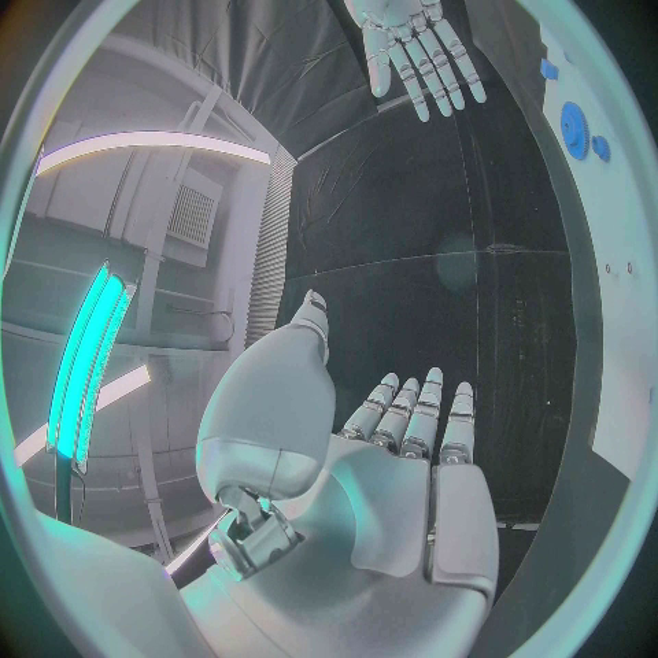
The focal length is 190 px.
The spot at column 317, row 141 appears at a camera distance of 102.2cm.
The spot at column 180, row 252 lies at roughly 144.8cm from the camera.
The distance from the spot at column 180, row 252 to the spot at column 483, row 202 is 231.7cm.
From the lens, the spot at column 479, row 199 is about 50.6cm away.
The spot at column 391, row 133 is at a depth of 73.3cm.
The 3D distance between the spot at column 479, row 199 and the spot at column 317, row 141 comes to 105.4cm.
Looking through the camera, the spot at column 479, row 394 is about 49.3cm away.
